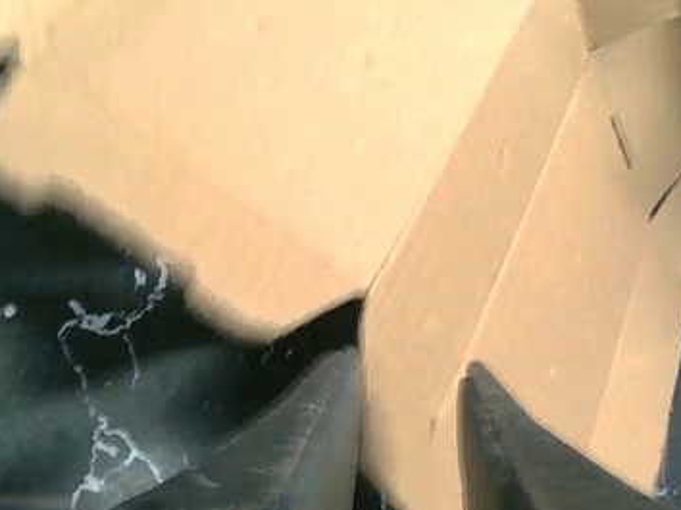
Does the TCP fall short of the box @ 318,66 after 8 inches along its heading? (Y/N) N
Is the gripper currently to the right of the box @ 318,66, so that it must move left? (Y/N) Y
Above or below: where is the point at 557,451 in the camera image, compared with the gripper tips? below
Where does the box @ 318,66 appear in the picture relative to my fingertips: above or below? above
